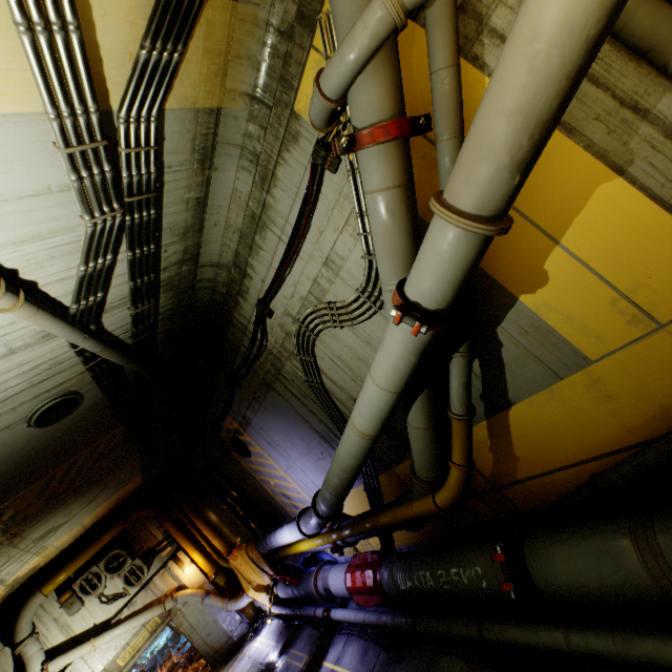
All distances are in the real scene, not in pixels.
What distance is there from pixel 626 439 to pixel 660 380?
2.82 ft

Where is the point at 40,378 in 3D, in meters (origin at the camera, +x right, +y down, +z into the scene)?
(-4.49, 0.65, 5.11)

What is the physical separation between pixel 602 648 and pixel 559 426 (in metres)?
2.09

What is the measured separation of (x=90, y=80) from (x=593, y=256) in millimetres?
4681

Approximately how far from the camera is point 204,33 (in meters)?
3.38

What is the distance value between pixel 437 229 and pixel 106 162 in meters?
3.34

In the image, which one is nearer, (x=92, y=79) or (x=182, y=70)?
(x=92, y=79)

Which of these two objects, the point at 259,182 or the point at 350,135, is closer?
the point at 350,135

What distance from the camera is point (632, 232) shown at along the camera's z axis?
9.49ft

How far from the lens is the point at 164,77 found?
3.32m

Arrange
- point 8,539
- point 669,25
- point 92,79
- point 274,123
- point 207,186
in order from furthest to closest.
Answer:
1. point 8,539
2. point 207,186
3. point 274,123
4. point 92,79
5. point 669,25

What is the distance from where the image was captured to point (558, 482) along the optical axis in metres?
4.55

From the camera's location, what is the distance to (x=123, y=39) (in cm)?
292

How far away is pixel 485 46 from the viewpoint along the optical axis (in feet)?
9.33

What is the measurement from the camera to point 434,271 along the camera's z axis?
9.09 feet

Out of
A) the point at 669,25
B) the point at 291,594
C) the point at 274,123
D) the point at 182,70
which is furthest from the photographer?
the point at 291,594

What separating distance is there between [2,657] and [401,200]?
1778cm

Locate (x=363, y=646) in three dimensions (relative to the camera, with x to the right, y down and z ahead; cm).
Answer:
(54, 607, 657)

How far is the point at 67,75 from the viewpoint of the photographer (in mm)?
2689

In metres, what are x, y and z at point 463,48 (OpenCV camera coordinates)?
(1.11, -2.50, 2.93)

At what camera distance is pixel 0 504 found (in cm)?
680

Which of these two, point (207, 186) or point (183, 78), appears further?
point (207, 186)

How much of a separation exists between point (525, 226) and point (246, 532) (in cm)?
1675
